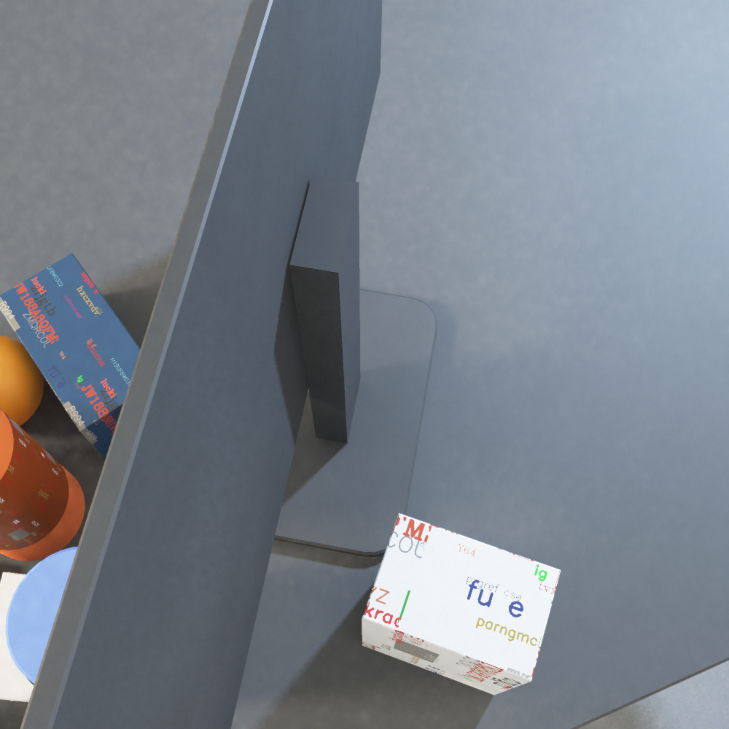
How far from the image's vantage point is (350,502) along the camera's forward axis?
2.180ft

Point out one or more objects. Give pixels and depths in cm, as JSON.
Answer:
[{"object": "box", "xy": [458, 606], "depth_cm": 49.9}]

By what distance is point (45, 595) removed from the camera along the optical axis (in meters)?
0.502

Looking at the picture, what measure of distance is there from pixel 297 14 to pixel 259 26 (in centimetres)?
5.7

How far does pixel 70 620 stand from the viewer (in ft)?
0.758

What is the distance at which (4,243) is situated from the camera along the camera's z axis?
2.515ft

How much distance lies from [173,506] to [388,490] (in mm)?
380

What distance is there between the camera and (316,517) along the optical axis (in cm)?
66.0

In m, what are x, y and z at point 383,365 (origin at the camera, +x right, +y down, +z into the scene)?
(0.016, 0.001, 0.710)

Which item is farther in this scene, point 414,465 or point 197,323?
point 414,465

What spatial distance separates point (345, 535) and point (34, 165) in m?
0.448

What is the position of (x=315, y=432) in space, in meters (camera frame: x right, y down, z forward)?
(-0.038, 0.053, 0.673)

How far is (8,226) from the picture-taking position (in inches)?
30.46

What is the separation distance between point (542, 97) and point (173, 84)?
0.352 metres

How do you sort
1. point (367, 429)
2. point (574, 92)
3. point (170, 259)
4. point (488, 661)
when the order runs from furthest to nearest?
point (574, 92) → point (367, 429) → point (488, 661) → point (170, 259)

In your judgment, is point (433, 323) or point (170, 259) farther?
point (433, 323)

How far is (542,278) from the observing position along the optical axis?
75.4 centimetres

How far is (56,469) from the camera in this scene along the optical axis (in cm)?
61.7
